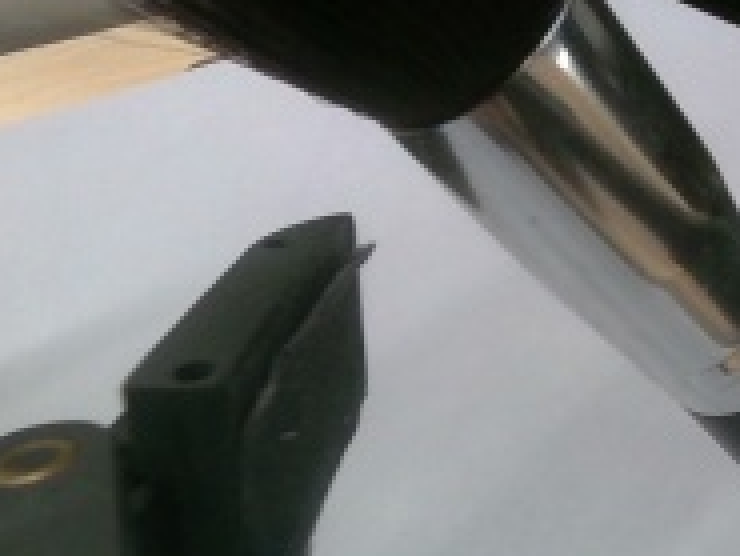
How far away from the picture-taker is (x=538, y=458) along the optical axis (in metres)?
0.250

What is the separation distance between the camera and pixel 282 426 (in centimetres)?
7.9

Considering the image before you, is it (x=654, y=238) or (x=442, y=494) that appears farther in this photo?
(x=442, y=494)

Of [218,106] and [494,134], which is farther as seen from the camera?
[218,106]

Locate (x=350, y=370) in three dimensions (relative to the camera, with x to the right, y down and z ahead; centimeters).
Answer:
(-0.2, 1.0, 9.7)

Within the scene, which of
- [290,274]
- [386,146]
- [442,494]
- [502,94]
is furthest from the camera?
[386,146]

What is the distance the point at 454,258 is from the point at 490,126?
25.3 centimetres

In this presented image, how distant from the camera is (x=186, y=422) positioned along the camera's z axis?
7.1cm

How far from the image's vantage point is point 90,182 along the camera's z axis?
13.95 inches

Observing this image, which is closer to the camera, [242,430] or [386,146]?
[242,430]

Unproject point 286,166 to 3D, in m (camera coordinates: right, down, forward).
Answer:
(-0.032, -0.046, 0.364)

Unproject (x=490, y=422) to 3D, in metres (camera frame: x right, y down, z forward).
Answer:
(0.036, 0.043, 0.261)

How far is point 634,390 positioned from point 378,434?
0.266ft

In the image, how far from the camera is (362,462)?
0.827 feet

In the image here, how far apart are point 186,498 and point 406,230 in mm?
263

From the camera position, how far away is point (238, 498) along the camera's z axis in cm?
7.2

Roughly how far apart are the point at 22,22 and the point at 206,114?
4.376ft

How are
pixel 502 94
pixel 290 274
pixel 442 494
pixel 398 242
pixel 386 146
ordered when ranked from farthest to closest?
pixel 386 146 > pixel 398 242 > pixel 442 494 > pixel 290 274 > pixel 502 94

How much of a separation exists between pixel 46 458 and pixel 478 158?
0.039m

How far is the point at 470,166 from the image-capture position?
0.236 ft

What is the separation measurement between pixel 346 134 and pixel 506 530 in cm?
20.4

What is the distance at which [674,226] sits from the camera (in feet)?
0.241

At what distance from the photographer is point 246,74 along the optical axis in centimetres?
42.2
